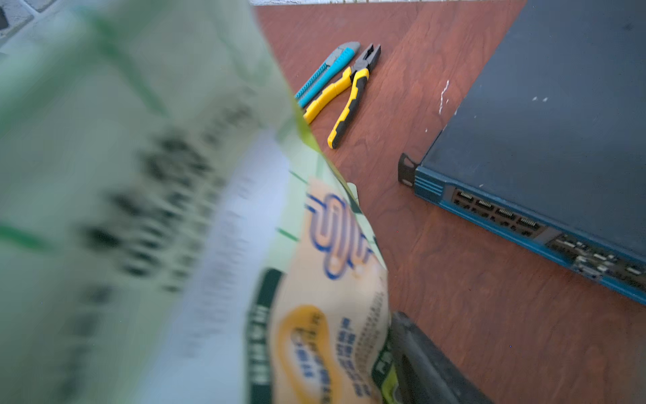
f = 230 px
- right shift needed to reach the teal utility knife? (yes/no)
- yes
- Along the tool's pointing axis, how far past the tip is the teal utility knife?
- 0.356 meters
